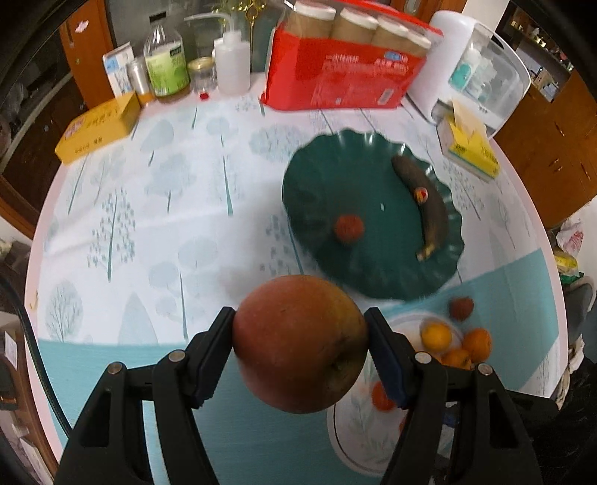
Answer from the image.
From this vantage point, how far off is the green plate at (317, 209)?
A) 498 mm
B) 254 mm
B) 254 mm

Compare the depth of point (359, 268) and the apple at (299, 344). Which is farther?
A) point (359, 268)
B) the apple at (299, 344)
A) point (359, 268)

Out of the worktop at (149, 209) and point (438, 343), which is closer in?
A) the worktop at (149, 209)
B) point (438, 343)
B) point (438, 343)

Of the two, point (219, 181) and point (122, 360), which one is farther back?
A) point (122, 360)
B) point (219, 181)
B) point (219, 181)

Give me the range from the camera to point (211, 401).
A) 68 mm
B) 282 mm
C) 175 mm
D) 109 mm
C) 175 mm

